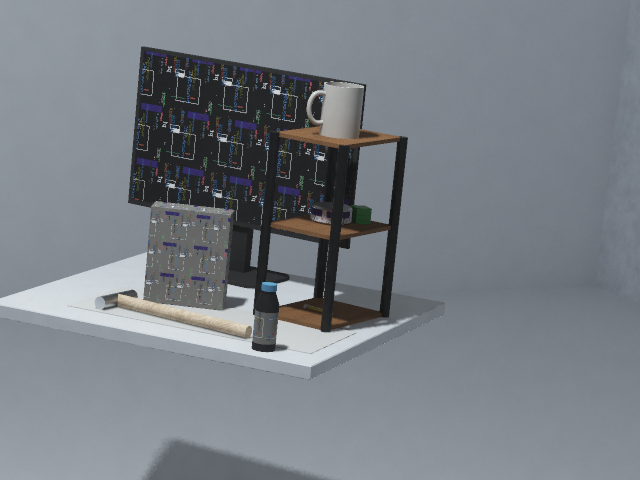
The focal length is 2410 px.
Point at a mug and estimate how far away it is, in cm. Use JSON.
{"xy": [339, 110], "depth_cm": 487.7}
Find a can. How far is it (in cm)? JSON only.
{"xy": [325, 213], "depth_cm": 495.2}
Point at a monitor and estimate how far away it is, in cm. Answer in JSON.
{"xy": [227, 145], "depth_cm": 528.8}
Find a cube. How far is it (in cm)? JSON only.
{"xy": [361, 214], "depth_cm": 499.9}
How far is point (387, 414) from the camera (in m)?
7.017
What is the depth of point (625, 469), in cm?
668.9
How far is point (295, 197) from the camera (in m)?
5.215
